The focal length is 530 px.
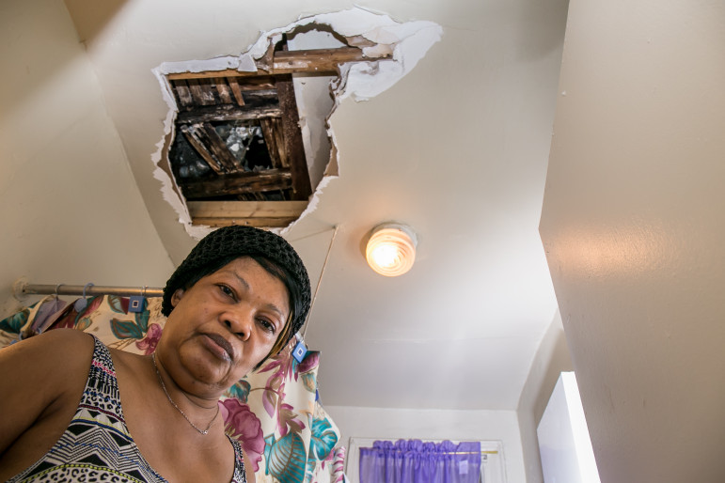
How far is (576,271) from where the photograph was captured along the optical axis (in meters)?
1.02

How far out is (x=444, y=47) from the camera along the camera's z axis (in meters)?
1.45

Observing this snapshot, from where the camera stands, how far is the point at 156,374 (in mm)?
913

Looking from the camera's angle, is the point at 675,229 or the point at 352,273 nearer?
the point at 675,229

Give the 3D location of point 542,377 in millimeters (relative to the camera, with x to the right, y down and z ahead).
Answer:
(730, 552, 2158)

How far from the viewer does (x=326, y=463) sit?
1.65 m

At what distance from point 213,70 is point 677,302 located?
136 cm

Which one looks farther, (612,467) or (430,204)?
(430,204)

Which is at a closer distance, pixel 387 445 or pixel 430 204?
pixel 430 204

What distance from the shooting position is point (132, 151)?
180 centimetres

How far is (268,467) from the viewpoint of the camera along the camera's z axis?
1.39 m

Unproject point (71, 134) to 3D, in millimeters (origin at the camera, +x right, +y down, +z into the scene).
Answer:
(-882, -324, 1612)

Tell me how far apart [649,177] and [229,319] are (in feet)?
2.27

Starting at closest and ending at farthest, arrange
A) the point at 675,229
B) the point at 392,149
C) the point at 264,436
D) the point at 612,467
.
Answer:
the point at 675,229
the point at 612,467
the point at 264,436
the point at 392,149

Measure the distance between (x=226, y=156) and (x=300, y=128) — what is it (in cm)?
29

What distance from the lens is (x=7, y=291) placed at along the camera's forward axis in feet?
4.75

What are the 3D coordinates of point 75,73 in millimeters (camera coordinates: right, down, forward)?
(-849, -497, 1572)

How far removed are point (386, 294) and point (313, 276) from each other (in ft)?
0.95

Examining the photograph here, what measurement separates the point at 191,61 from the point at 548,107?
1.05 meters

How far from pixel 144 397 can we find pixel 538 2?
4.23 feet

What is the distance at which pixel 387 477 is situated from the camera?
221 cm

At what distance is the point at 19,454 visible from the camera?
0.66m

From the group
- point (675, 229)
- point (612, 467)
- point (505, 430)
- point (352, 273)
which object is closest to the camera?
point (675, 229)
